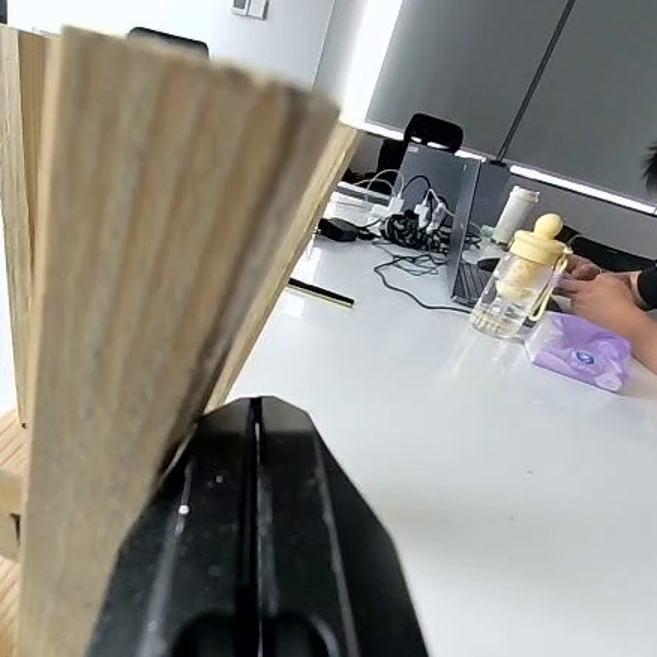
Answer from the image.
Jaw opening for the bottle at pixel (515, 296)? Tell me briefly.
Maybe 3.5 inches.
what's the real distance the bottle at pixel (515, 296) to the purple tissue box at pixel (569, 345)
Tell me briefly.
Approximately 4.2 inches.
Give the depth of the bottle at pixel (515, 296) relative to the camera. Tell me briefly.
27.7 inches, roughly.
